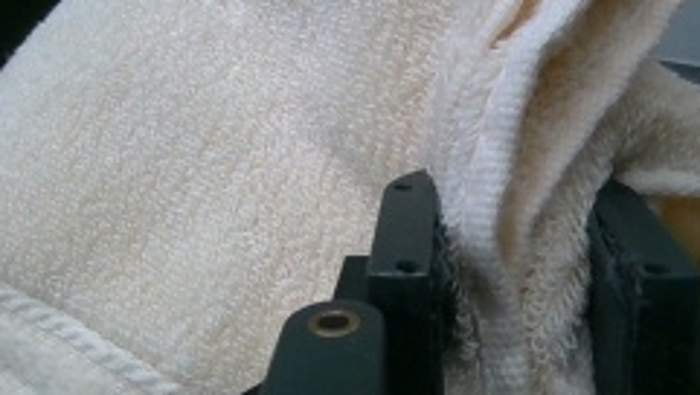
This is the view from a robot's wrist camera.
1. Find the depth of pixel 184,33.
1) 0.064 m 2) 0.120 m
2) 0.120 m
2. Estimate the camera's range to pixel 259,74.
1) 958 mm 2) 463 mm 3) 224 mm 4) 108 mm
4) 108 mm
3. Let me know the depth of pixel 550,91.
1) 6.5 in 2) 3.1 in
2) 3.1 in
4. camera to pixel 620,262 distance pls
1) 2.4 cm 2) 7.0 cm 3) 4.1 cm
2) 7.0 cm
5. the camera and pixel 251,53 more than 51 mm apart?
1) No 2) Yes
2) Yes
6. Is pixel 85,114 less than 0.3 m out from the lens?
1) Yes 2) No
1) Yes
